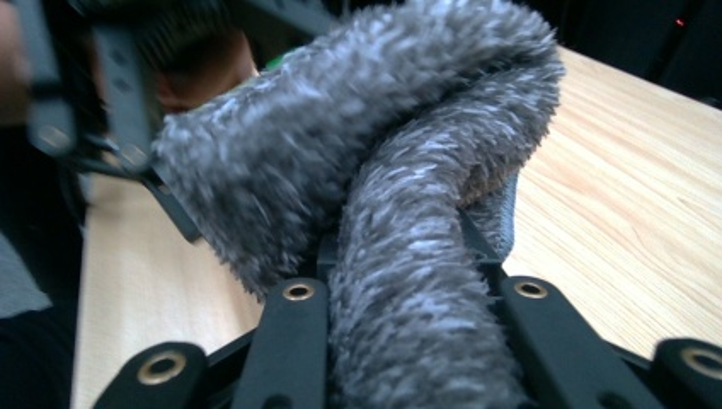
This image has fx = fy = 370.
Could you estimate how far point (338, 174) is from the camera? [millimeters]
Depth: 91 millimeters.
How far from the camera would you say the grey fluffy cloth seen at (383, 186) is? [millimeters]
That's 83 millimeters.
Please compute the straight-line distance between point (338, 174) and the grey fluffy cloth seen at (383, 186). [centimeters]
~1.3 centimeters
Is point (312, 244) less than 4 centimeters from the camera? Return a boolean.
False
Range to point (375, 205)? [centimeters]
Depth: 8.2 centimeters.
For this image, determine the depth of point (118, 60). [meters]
0.131 meters from the camera.
